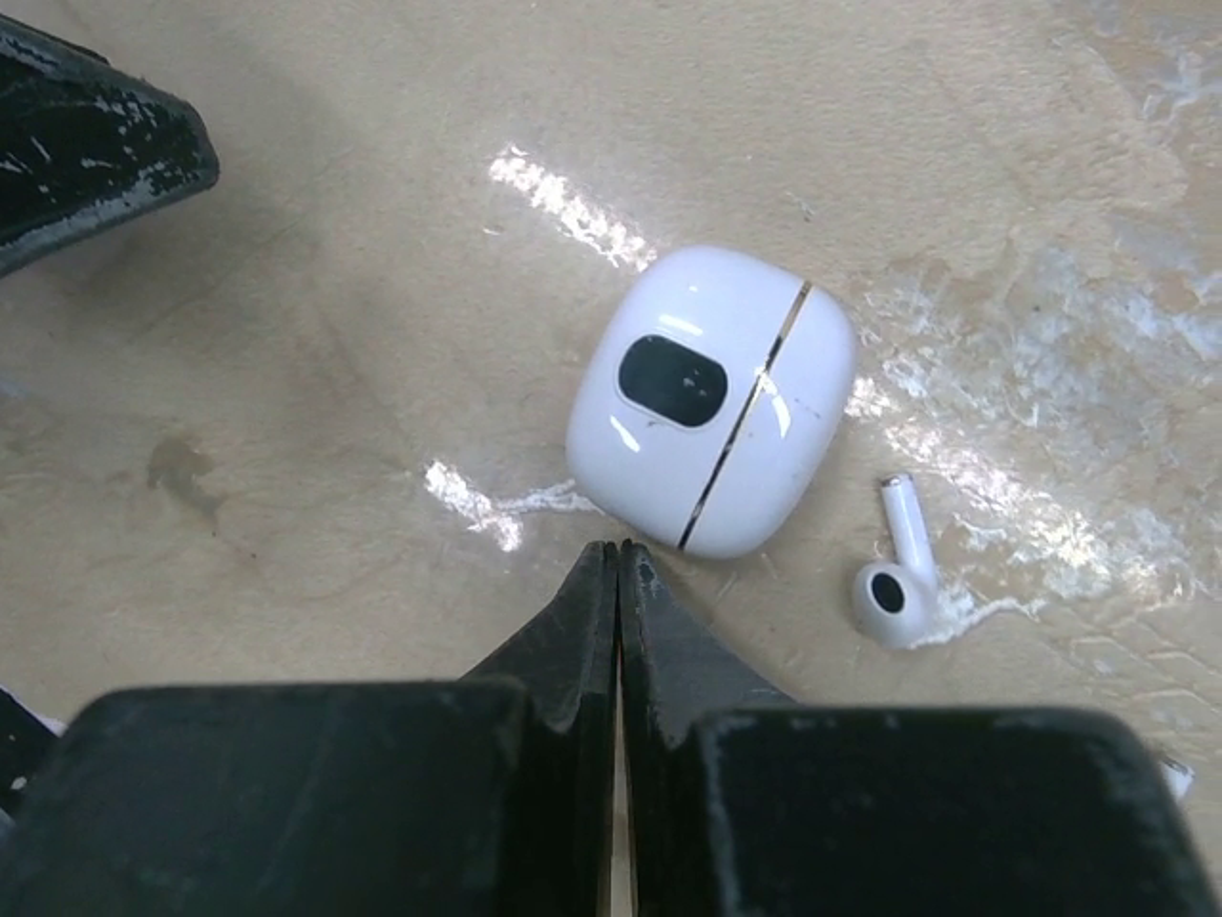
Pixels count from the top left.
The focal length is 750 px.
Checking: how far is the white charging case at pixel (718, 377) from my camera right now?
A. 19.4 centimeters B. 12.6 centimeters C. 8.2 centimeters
B
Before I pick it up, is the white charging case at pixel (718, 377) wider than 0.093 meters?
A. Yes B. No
B
